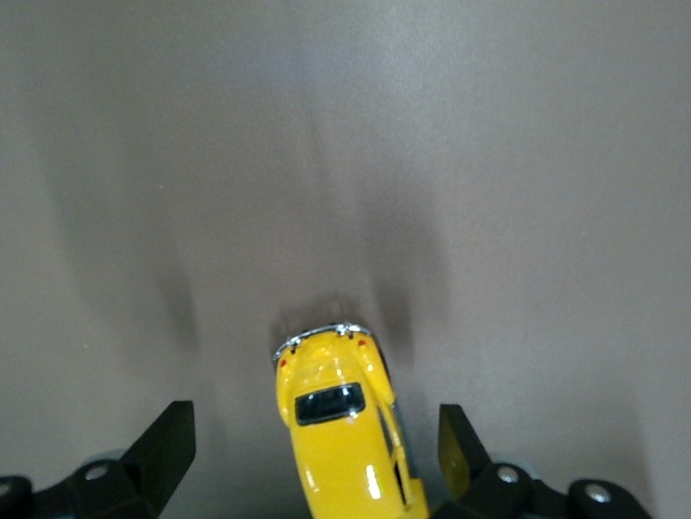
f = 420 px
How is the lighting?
Dim and soft, with blurry shadows
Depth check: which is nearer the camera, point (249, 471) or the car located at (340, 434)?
car located at (340, 434)
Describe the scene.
A yellow toy car with a rounded body, dark window and silver bumper sits on a plain grey surface. It lies between the two black fingers of a gripper at the bottom of the view. Soft shadows fall across the otherwise empty surface.
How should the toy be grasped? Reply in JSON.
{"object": "yellow toy car", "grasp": "close the fingers on its two long sides", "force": "gentle but firm", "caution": "it may roll if pushed along its length"}
